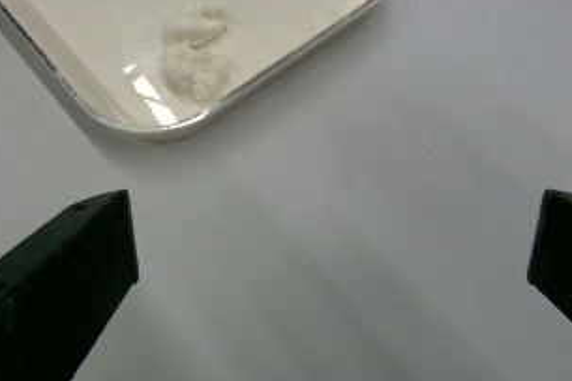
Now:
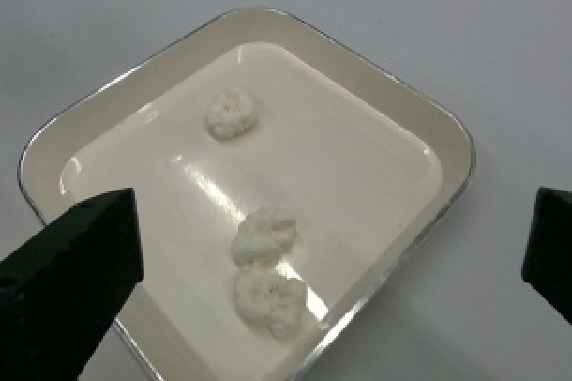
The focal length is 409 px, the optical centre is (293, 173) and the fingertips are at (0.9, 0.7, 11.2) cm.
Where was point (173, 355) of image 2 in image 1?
[95, 96]
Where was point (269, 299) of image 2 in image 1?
[192, 64]
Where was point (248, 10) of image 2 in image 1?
out of view
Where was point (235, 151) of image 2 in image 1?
out of view
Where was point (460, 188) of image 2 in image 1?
out of view
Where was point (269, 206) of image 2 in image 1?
out of view
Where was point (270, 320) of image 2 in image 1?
[192, 80]
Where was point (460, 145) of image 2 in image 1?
out of view
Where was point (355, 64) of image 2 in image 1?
out of view
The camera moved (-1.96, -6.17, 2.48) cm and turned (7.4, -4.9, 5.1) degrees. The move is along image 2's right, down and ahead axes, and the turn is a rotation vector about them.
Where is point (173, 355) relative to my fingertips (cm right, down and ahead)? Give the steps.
Same point in image 1: (95, 96)
Lens distortion: small
With the camera's turn undone = (95, 96) rotated by (-7.4, 4.9, -5.1) degrees = (135, 167)
Disparity in y = 167 − 355 = -188 px
Pixels from centre = 167 − 173 = -6 px
Depth = (focal length × move down − pixels from centre × move ahead) / disparity = (409 × (-6.17) − (-6) × 2.48) / (-188) = (-2523.53 − (-14.88)) / (-188) = -2508.65 / (-188) = 13.3 cm
Right of the camera = (x − centre x) × depth / focal length = (173 − 293) × 13.3 / 409 = -3.9 cm
Down from the camera = (y − centre y) × depth / focal length = (355 − 173) × 13.3 / 409 = 5.9 cm
From the fingertips = (right, down, depth) − fingertips = (-3.9, 5.9, 13.3) − (0.9, 0.7, 11.2) = (-4.8, 5.2, 2.1) cm
Between the fingers? no
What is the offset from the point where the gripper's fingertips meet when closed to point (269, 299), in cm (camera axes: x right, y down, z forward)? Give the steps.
Same point in image 1: (192, 64)
Lens distortion: small
With the camera's turn undone = (192, 64) rotated by (-7.4, 4.9, -5.1) degrees = (224, 128)
Disparity in y = 128 − 299 = -171 px
Pixels from centre = 128 − 173 = -45 px
Depth = (focal length × move down − pixels from centre × move ahead) / disparity = (409 × (-6.17) − (-45) × 2.48) / (-171) = (-2523.53 − (-111.6)) / (-171) = -2411.93 / (-171) = 14.1 cm
Right of the camera = (x − centre x) × depth / focal length = (269 − 293) × 14.1 / 409 = -0.8 cm
Down from the camera = (y − centre y) × depth / focal length = (299 − 173) × 14.1 / 409 = 4.3 cm
From the fingertips = (right, down, depth) − fingertips = (-0.8, 4.3, 14.1) − (0.9, 0.7, 11.2) = (-1.7, 3.6, 2.9) cm
Between the fingers? no
